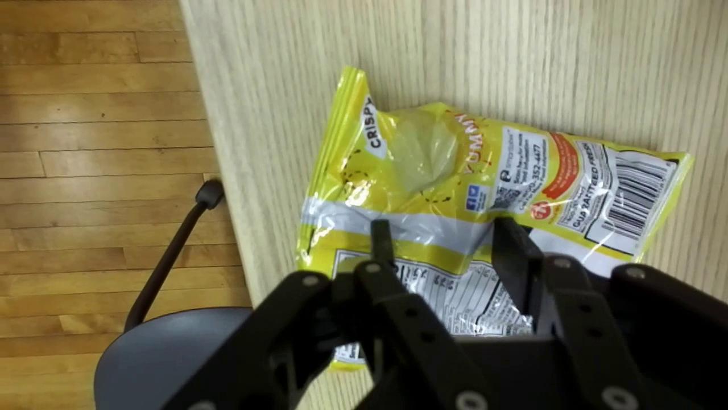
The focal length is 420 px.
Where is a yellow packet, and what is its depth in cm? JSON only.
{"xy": [446, 200], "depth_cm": 16.4}
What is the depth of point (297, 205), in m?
0.193
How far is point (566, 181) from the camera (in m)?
0.164
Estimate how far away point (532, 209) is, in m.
0.167
